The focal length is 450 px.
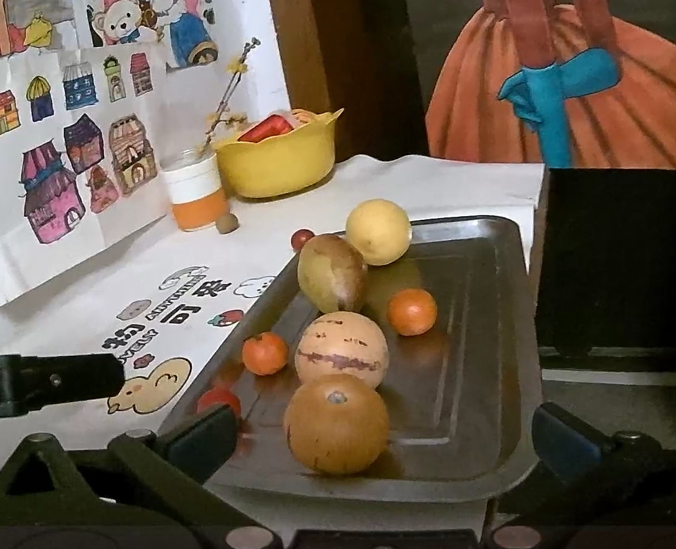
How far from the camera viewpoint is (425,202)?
53.6 cm

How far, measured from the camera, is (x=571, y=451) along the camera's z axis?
0.306 ft

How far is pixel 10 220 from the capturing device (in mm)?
413

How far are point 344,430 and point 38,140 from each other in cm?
48.0

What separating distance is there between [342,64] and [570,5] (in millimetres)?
459

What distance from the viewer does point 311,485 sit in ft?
0.590

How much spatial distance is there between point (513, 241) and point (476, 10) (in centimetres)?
65.8

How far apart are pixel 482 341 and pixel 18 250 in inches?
18.85

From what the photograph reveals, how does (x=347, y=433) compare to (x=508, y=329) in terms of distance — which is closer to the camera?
(x=347, y=433)

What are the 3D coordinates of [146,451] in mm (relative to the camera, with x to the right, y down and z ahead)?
(-38, 34, 79)

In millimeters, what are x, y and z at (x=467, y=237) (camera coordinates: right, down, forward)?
(116, -34, 401)

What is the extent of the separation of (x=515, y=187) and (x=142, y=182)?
493 mm

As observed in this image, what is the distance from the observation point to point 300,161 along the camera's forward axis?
2.078ft

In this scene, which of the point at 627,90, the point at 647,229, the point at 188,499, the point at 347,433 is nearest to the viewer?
the point at 188,499

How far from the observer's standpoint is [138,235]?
1.932 feet

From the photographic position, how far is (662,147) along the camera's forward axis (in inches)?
28.88

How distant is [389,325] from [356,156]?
0.529 meters

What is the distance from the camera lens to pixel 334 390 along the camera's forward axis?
194 mm

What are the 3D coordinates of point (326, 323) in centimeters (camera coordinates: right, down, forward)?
(-0.6, 2.5, 23.2)

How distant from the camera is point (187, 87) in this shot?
25.50 inches

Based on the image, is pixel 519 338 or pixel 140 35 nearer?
pixel 519 338

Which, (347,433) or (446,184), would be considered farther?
(446,184)

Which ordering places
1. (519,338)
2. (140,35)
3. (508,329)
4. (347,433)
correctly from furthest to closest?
(140,35)
(508,329)
(519,338)
(347,433)
